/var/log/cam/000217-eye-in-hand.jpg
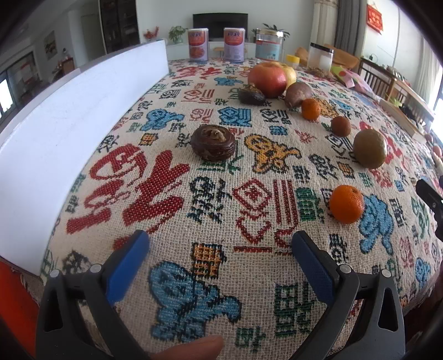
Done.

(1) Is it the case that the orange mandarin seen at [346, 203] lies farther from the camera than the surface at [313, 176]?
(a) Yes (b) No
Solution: b
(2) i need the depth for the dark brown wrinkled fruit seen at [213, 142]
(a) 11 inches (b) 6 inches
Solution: b
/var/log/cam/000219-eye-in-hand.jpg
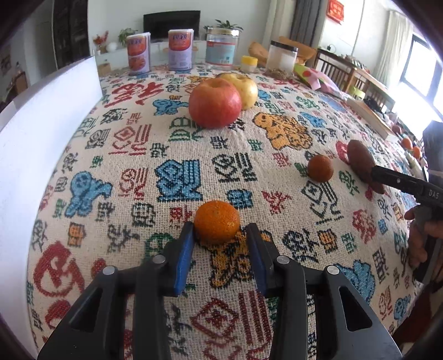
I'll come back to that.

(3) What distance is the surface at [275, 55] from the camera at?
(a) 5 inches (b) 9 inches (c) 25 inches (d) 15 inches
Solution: d
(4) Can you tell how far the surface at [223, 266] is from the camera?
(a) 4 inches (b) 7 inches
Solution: a
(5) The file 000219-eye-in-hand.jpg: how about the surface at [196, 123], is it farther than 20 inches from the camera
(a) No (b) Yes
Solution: a
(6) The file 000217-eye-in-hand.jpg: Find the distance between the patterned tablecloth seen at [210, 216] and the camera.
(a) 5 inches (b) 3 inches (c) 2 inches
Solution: a
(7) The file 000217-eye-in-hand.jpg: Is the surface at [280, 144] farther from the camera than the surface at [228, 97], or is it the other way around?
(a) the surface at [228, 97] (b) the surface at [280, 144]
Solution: a
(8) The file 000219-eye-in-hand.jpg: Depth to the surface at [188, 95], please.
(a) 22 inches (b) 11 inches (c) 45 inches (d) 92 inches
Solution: b
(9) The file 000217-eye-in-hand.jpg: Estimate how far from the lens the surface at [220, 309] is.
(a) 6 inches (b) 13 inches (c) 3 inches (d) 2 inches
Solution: c
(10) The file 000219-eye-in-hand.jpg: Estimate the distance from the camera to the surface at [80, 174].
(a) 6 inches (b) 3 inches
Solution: a
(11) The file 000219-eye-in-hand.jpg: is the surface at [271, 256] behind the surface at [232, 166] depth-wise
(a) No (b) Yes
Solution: a
